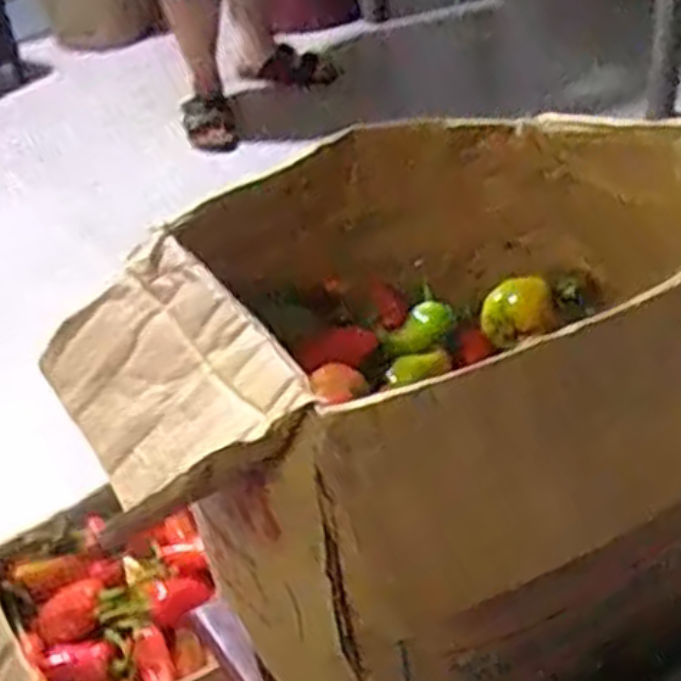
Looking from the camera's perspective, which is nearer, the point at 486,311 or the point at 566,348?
the point at 566,348

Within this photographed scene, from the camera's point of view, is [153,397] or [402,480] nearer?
[402,480]

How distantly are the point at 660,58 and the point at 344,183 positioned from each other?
1741 mm

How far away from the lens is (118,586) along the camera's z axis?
3.180 feet

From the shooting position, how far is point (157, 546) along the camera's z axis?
0.999 m

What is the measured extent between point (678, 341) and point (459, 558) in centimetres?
16.3

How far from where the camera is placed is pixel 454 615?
545 mm

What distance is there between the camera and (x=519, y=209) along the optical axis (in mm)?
786

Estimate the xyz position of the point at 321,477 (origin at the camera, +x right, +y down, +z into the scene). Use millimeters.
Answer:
(-9, 66, 481)

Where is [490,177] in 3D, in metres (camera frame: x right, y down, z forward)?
(0.117, -0.124, 0.781)

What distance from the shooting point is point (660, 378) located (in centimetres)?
51.7

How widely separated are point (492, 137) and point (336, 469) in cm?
37.9

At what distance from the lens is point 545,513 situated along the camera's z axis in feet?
1.698

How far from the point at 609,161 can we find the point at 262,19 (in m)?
2.007

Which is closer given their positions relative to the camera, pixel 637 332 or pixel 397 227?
pixel 637 332

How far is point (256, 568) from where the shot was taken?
0.578 m

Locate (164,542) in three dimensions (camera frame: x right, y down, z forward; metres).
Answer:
(-0.176, 0.205, 1.019)

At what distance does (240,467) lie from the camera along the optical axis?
483mm

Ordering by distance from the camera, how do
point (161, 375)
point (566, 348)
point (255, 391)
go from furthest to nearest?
point (161, 375), point (255, 391), point (566, 348)

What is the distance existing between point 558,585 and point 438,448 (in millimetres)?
124

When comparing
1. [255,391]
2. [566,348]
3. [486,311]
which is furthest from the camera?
[486,311]

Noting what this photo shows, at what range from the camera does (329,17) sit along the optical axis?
2.848 metres

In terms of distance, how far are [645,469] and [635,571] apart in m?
0.081
